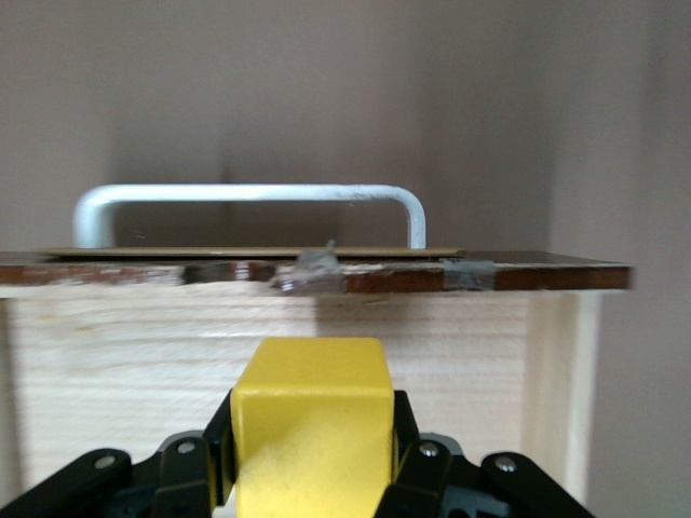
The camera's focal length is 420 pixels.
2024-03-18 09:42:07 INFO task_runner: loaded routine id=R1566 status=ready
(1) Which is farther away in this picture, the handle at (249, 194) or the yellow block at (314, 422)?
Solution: handle
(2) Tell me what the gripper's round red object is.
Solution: It's a yellow block, not round or red.
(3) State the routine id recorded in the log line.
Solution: The routine id is R1566.
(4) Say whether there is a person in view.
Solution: No, nobody is in view.
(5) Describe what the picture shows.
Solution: A black gripper holds a yellow block in front of a pale wooden box with a dark-edged top and a metal handle, against a plain wall.
